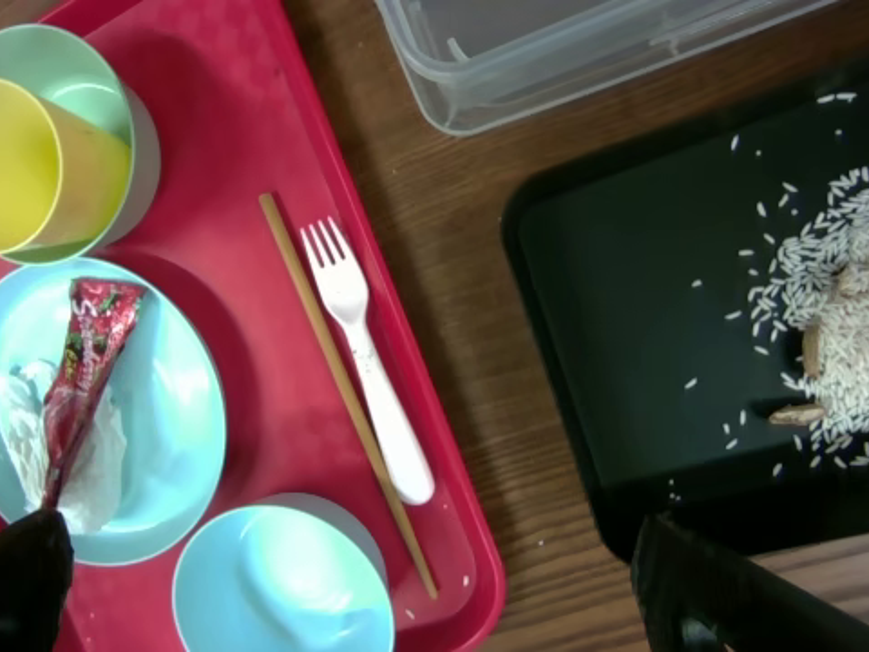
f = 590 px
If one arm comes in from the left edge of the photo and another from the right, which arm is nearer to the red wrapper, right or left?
Left.
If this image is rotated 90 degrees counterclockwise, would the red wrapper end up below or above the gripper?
Below.
